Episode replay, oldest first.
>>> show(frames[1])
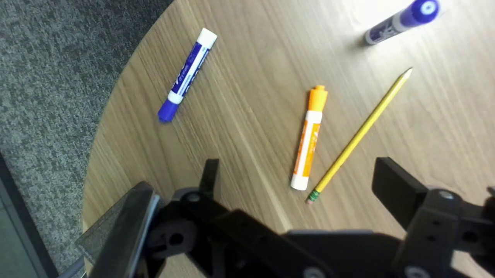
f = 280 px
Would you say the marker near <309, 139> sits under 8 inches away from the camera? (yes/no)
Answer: No
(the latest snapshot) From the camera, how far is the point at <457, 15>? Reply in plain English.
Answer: The estimated depth of the point at <457, 15> from the camera is 11.3 inches.
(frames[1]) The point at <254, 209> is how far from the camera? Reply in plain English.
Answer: Relative to the camera, the point at <254, 209> sits at a depth of 14.2 inches.
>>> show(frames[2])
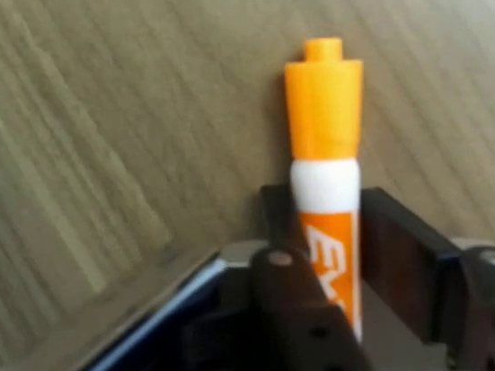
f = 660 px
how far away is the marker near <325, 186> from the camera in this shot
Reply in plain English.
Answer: The marker near <325, 186> has a depth from the camera of 6.2 inches.
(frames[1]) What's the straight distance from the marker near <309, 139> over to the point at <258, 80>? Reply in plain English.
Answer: The 3D distance between the marker near <309, 139> and the point at <258, 80> comes to 3.5 inches.
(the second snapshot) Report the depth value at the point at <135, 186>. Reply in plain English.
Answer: Looking through the camera, the point at <135, 186> is about 6.9 inches away.
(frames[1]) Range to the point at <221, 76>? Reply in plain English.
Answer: The photo places the point at <221, 76> at a depth of 13.3 inches.
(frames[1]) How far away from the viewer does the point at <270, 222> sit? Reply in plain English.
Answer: The camera is separated from the point at <270, 222> by 14.2 inches.
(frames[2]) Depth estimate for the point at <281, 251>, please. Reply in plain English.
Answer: The distance from the camera to the point at <281, 251> is 5.2 inches.
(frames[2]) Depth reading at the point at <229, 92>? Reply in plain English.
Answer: The point at <229, 92> has a depth from the camera of 6.7 inches.
